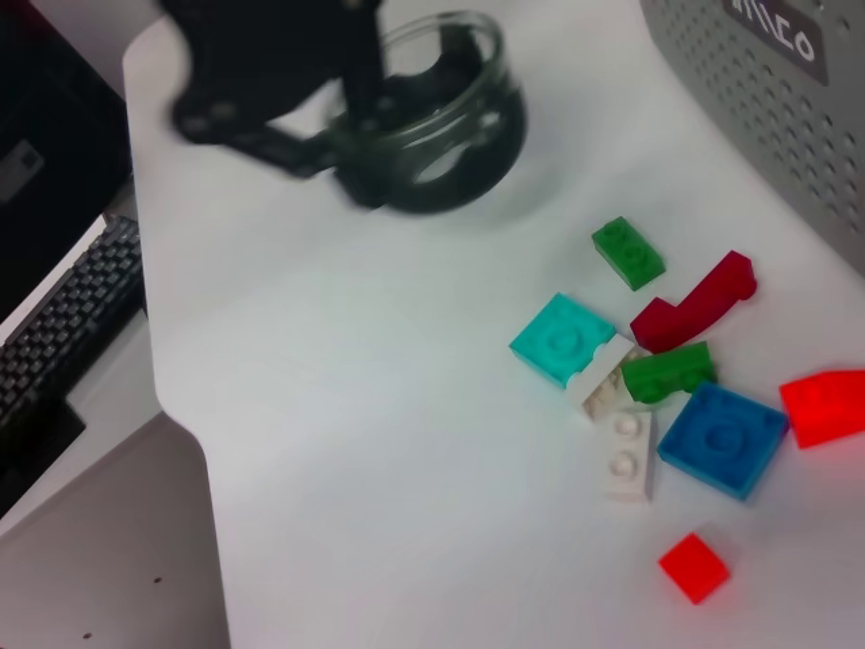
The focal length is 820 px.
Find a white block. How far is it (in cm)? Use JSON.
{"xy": [592, 388], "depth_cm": 31.0}
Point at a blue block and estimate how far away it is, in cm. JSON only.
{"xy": [725, 438], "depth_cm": 28.3}
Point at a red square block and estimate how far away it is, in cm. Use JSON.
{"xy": [692, 564], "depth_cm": 26.7}
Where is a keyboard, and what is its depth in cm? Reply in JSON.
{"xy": [61, 338], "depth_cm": 82.7}
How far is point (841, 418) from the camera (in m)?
0.269
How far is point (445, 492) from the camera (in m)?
0.332
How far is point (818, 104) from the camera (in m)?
0.248
